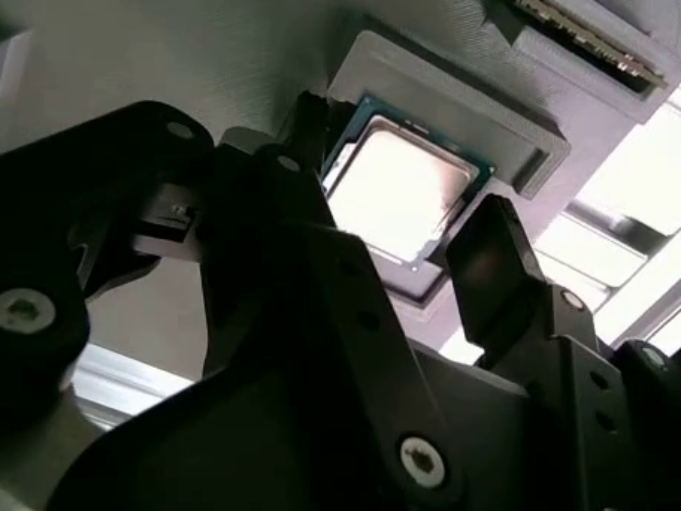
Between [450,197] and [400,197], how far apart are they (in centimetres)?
1.2

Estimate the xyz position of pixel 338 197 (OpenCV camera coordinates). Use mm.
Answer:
(0, -14, 146)

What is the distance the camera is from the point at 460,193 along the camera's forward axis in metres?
0.145

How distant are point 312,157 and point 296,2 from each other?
0.133ft

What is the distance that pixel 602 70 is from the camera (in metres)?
0.115

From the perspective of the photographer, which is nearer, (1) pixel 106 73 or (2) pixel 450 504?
(2) pixel 450 504

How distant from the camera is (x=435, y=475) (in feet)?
0.212

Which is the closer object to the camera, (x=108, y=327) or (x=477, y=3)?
(x=477, y=3)

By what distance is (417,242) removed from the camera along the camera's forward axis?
0.154 metres

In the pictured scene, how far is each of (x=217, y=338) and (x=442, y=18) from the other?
8.8 centimetres

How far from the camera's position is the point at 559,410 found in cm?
8.6

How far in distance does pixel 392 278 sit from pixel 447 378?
0.080 meters

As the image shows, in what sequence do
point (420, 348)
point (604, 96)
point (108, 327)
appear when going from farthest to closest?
point (108, 327), point (604, 96), point (420, 348)

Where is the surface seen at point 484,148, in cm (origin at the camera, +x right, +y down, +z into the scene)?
(3.5, -2.6, 14.0)

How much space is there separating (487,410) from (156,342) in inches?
5.50

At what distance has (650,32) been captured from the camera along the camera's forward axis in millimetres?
133

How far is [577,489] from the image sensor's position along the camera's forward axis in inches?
2.81

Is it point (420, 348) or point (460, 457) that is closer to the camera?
point (460, 457)

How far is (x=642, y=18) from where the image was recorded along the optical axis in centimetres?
13.1

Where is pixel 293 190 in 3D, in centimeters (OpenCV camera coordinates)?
(-0.8, -1.2, 10.4)

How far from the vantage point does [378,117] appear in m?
0.134

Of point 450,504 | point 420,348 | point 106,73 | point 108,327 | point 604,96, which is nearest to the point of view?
point 450,504

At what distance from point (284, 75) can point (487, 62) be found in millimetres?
49
